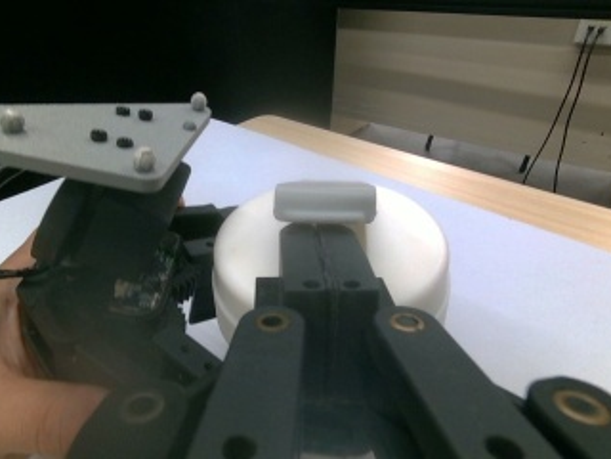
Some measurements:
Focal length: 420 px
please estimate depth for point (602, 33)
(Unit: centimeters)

Close to 109.9 centimeters.

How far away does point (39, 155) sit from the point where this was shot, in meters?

I'd say 0.094 meters.

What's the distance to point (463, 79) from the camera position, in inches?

Roughly 53.0 inches from the viewpoint.

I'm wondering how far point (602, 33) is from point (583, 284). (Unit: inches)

approx 44.5 inches

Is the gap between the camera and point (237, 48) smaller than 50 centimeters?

Nope.

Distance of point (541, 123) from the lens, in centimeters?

Somewhere near 128.9 centimeters.

